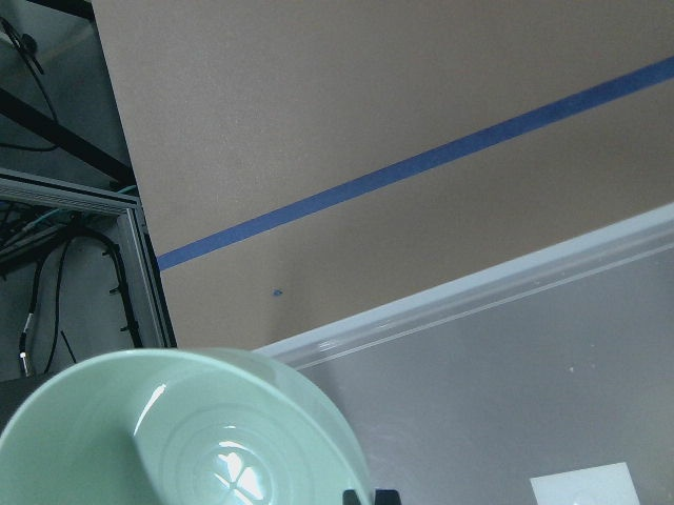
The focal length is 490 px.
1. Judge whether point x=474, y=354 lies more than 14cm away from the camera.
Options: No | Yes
Yes
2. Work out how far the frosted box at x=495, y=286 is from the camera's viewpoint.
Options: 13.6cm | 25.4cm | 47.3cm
25.4cm
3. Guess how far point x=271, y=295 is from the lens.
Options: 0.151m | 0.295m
0.295m
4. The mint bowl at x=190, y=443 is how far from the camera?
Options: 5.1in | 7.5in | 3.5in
7.5in
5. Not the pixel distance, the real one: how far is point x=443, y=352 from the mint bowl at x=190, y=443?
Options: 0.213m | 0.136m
0.136m
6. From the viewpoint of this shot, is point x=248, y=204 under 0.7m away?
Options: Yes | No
Yes
